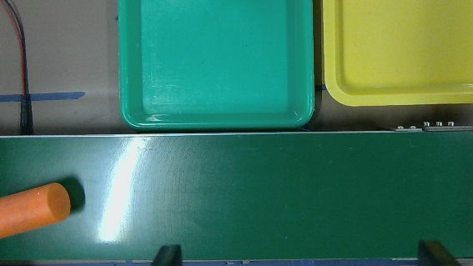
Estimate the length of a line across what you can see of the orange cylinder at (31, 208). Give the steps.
Physical span ~ 4.5 cm
Opposite edges: (27, 190), (37, 228)
Apparent span = sqrt((37 - 27)**2 + (228 - 190)**2) = 39 px
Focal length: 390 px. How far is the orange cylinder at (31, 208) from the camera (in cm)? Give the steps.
Depth = focal length * physical span / apparent span = 390 * 4.5 / 39 = 45.0 cm
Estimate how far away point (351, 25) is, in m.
0.52
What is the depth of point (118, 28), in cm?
50.6
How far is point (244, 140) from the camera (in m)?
0.46
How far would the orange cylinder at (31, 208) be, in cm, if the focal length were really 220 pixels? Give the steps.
Depth = focal length * physical span / apparent span = 220 * 4.5 / 39 = 25.4 cm
